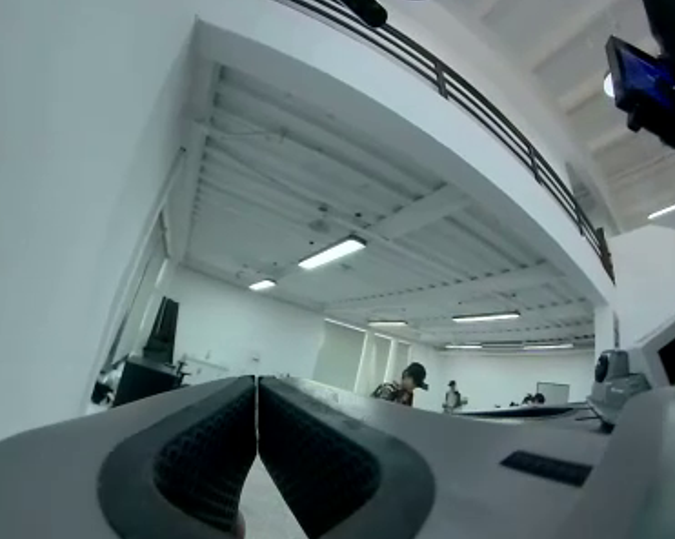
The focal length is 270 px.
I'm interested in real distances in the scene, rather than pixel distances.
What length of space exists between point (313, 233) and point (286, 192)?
0.89 m

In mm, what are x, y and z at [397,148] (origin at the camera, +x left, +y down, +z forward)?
(-363, -669, 1510)

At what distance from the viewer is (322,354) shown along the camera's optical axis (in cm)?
683.3

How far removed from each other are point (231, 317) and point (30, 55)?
593.4 cm

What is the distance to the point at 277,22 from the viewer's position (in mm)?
1012

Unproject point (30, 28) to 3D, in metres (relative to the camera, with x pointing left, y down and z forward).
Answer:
(0.438, -0.381, 0.148)

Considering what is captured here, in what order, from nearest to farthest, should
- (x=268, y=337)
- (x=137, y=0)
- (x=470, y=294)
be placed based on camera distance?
1. (x=137, y=0)
2. (x=470, y=294)
3. (x=268, y=337)

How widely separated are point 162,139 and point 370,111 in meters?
1.11

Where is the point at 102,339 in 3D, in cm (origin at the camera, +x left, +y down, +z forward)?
(140.3, 48.2, 127.0)

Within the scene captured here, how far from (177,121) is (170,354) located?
4166mm

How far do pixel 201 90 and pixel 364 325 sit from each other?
22.147 feet

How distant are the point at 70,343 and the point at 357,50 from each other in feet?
6.64

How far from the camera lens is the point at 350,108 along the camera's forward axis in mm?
1280

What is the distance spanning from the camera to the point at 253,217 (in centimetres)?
312.5

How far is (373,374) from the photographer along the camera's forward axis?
296.61 inches

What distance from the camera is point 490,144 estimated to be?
175.4 cm

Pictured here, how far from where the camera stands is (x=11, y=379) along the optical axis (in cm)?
39.4

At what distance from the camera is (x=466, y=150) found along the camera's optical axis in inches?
61.48

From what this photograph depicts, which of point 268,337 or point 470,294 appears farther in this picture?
point 268,337

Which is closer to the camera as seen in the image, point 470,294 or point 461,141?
point 461,141

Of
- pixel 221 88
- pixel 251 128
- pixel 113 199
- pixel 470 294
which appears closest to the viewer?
pixel 113 199

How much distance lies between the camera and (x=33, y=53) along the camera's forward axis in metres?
0.18

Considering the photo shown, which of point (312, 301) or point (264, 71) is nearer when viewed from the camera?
point (264, 71)
